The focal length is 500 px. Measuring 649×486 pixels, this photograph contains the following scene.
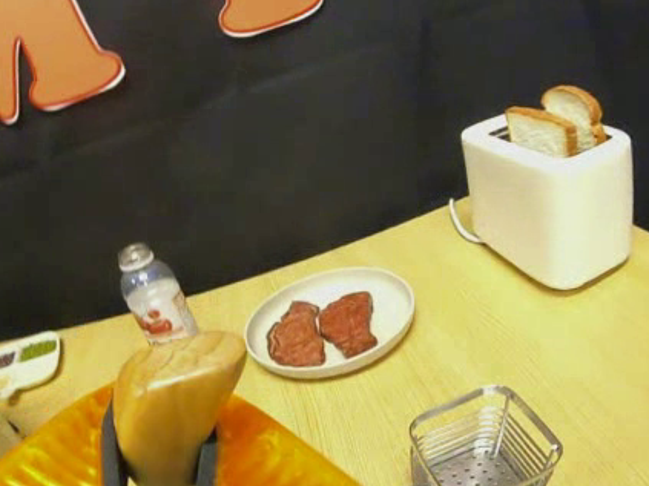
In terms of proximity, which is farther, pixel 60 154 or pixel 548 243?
pixel 60 154

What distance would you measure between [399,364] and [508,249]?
185 millimetres

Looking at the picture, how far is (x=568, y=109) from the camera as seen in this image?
42.2 centimetres

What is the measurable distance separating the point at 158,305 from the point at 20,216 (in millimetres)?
335

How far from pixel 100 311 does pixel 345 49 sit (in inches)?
22.60

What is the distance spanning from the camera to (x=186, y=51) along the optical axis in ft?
1.888

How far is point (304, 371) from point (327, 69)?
43.6 centimetres

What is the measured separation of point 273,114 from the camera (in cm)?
64.0

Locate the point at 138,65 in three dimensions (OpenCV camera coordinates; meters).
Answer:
(-0.233, -0.263, 0.566)

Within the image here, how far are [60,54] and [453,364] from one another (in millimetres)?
622

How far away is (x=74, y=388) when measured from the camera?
0.533 m

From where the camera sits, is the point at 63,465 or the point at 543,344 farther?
the point at 543,344

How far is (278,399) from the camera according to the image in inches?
17.95

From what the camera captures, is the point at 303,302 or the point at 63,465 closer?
the point at 63,465

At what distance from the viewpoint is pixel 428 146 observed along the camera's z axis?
0.714m

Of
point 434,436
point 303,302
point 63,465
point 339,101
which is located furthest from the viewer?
point 339,101

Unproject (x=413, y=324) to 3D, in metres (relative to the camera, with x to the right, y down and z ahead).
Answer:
(0.097, 0.096, 0.507)

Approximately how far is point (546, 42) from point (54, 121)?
2.562 feet

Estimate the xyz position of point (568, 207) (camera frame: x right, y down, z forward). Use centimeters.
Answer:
(22.7, -2.4, 40.8)

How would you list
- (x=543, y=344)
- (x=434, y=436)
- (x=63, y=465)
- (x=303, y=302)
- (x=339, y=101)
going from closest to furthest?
(x=63, y=465)
(x=434, y=436)
(x=543, y=344)
(x=303, y=302)
(x=339, y=101)

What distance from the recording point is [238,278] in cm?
73.2

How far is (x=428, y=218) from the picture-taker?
702 mm

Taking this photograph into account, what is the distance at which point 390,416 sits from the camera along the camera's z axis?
398 mm
